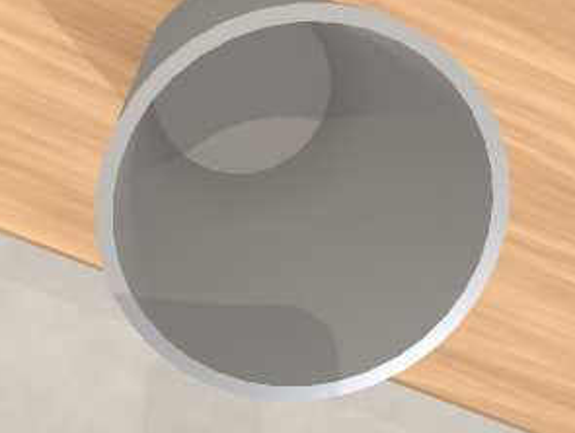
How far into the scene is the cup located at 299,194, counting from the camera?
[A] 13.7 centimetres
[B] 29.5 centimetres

B

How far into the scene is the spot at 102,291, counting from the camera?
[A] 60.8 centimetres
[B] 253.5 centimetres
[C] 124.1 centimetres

C

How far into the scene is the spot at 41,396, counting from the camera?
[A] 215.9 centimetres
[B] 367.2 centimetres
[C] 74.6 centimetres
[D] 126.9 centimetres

D

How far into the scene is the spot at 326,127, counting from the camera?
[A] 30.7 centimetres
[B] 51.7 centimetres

A

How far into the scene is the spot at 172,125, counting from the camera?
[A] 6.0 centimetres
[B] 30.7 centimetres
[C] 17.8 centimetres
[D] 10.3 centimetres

B

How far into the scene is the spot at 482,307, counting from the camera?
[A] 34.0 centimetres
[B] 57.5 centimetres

A

